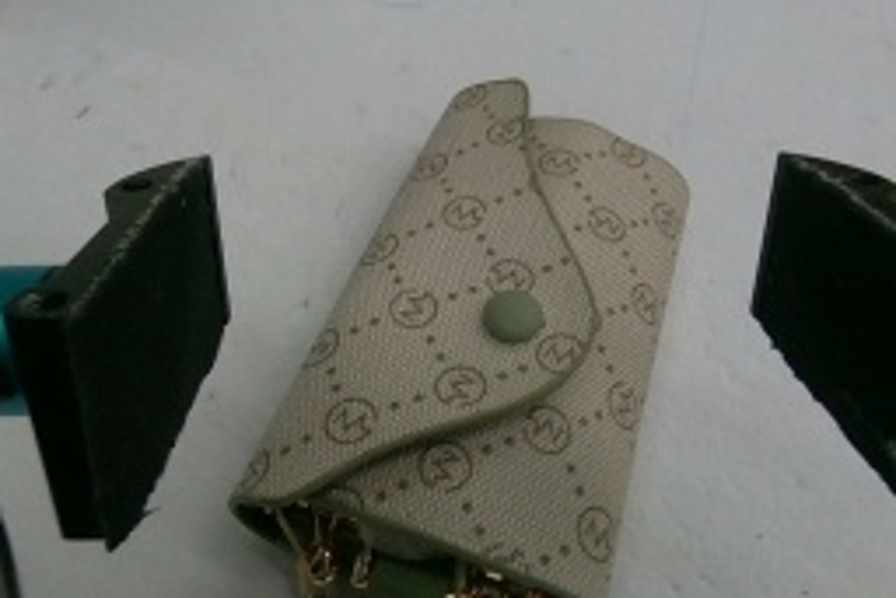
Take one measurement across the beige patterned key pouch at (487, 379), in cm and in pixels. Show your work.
Real size ~ 5.9 cm
Opposite edges: (339, 302), (633, 456)
Size in the image = sqrt((633 - 339)**2 + (456 - 302)**2) = 332 px
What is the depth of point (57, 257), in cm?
16.4
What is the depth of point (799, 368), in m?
0.10
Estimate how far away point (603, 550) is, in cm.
12.2
